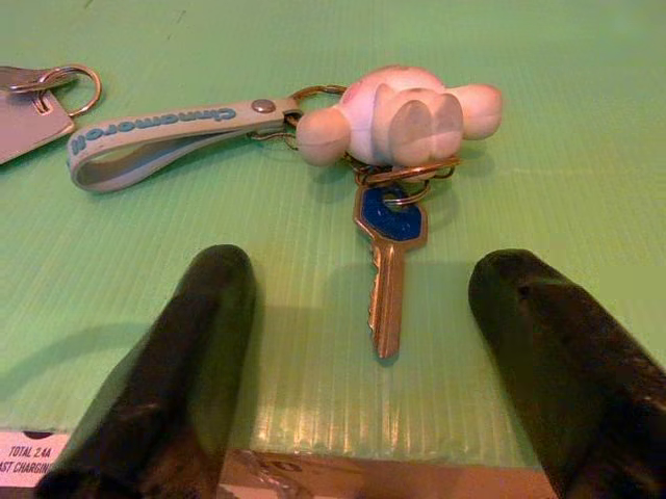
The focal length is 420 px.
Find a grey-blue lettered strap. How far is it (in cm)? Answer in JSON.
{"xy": [142, 145], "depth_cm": 12.2}
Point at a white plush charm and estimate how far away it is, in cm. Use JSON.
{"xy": [396, 119], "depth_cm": 9.7}
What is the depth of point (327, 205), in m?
0.117
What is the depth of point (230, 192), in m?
0.120
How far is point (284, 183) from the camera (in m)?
0.122
